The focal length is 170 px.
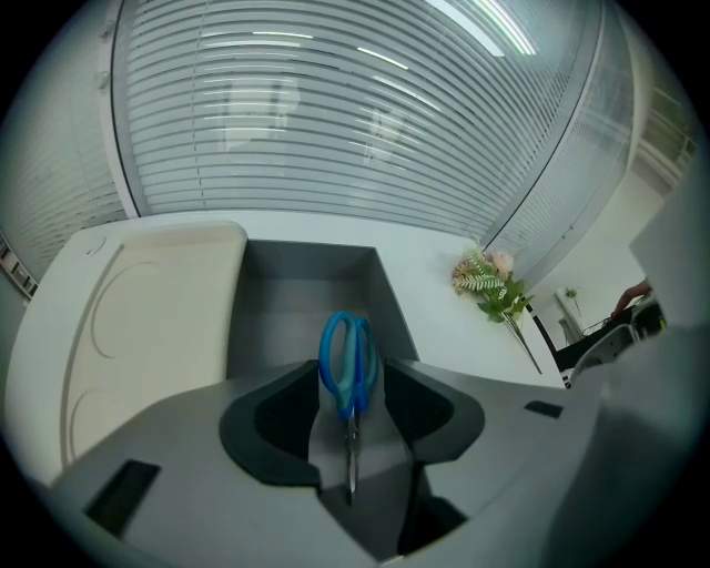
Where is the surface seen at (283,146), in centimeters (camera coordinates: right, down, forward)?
(-12.3, -23.3, 22.9)

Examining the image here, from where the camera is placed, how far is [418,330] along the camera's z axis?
207mm

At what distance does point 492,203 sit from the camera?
0.460m

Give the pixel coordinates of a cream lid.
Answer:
(144, 322)

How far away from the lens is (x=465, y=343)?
0.213 m

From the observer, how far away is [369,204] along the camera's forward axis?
0.365m

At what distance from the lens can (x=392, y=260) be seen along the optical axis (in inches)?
11.36

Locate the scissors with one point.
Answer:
(348, 373)

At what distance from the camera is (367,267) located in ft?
0.614

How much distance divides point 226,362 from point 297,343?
0.074 metres

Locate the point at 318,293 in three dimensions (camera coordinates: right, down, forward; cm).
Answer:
(-4.0, 1.3, 18.5)

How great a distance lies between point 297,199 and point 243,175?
0.113 m

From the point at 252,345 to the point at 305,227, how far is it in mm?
213

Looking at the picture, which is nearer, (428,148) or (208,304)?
(208,304)

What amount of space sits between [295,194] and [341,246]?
0.729 ft

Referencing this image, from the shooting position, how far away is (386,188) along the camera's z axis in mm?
343

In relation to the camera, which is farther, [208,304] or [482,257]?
[482,257]

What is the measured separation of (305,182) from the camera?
0.950 feet

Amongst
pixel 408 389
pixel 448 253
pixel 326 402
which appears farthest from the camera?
pixel 448 253

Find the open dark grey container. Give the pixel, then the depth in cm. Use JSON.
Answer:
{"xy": [300, 298], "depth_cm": 17.4}
